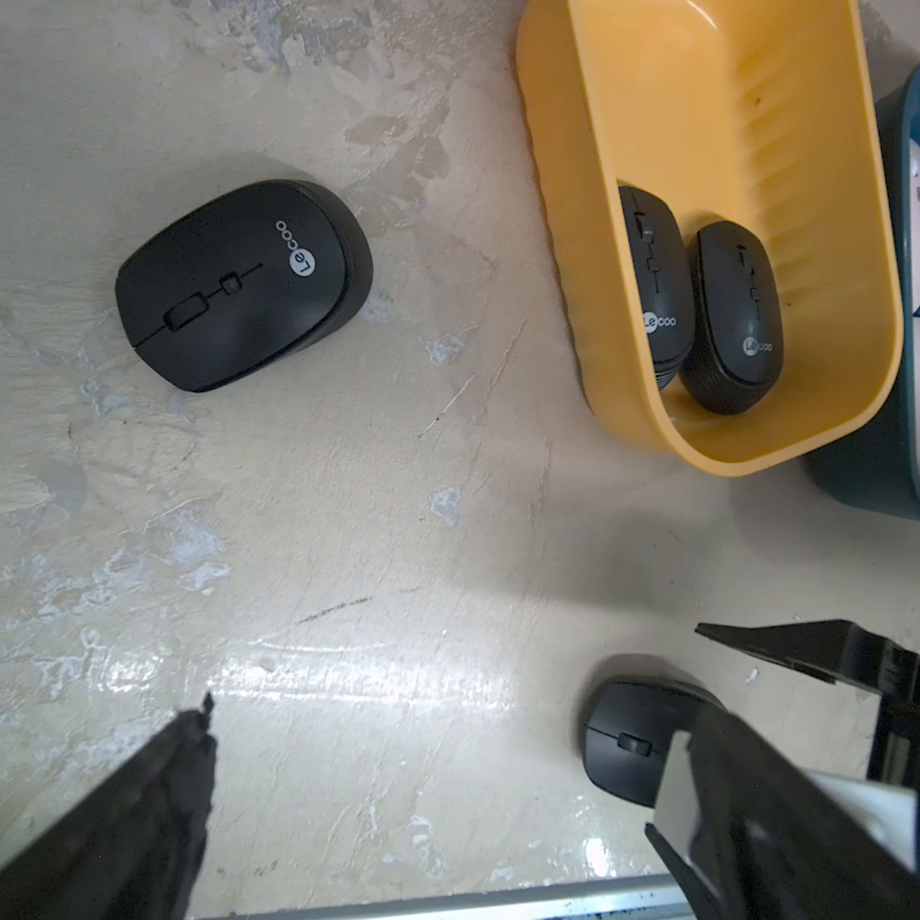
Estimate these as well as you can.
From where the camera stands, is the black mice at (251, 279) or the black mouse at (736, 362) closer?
The black mice is nearer the lens.

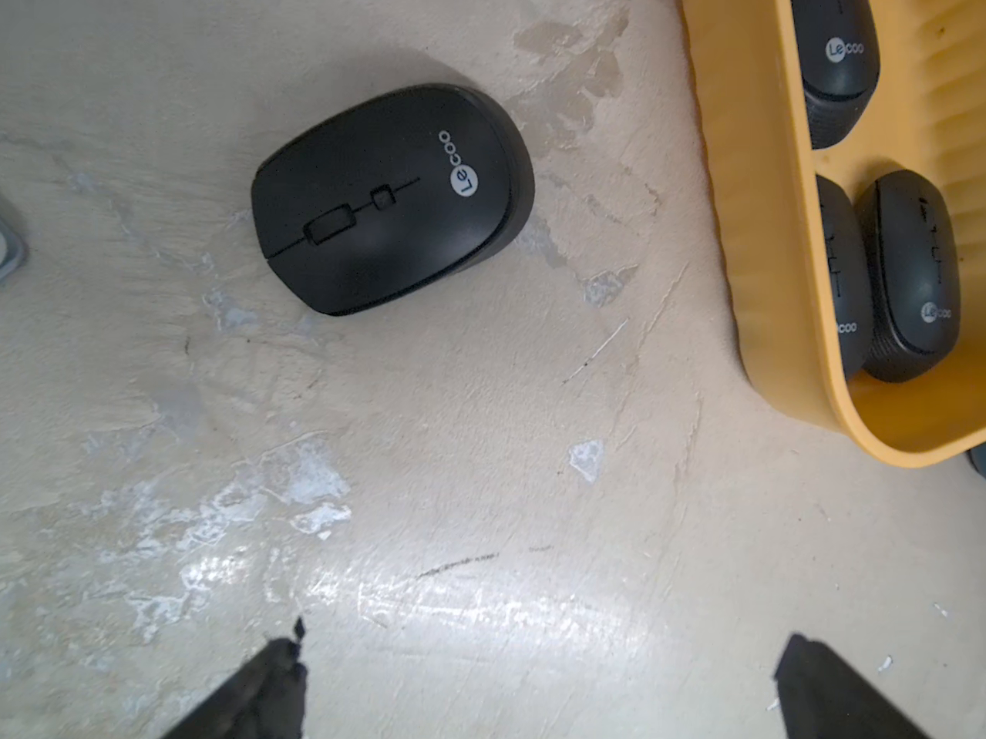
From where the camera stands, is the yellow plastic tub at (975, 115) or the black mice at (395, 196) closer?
The black mice is nearer the lens.

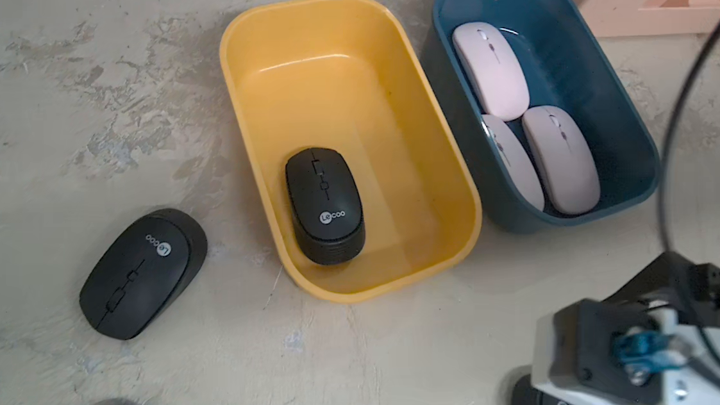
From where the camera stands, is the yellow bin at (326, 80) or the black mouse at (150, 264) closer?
The black mouse is nearer the lens.

